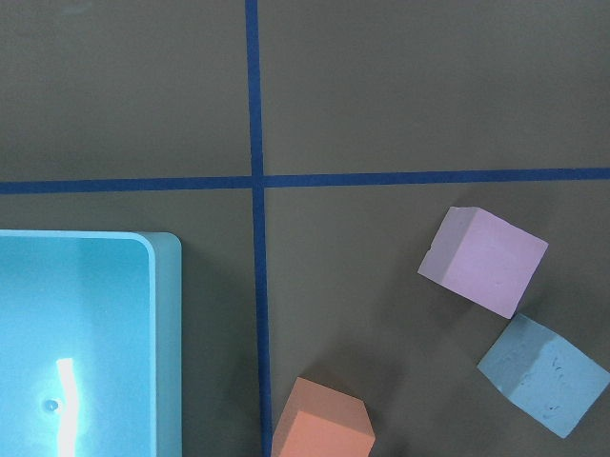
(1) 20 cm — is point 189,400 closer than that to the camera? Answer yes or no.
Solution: No
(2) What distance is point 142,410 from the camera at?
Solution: Approximately 37.2 cm
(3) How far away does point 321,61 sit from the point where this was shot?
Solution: Approximately 35.8 cm
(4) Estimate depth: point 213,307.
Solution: Approximately 37.3 cm
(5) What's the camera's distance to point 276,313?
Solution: Approximately 37.5 cm
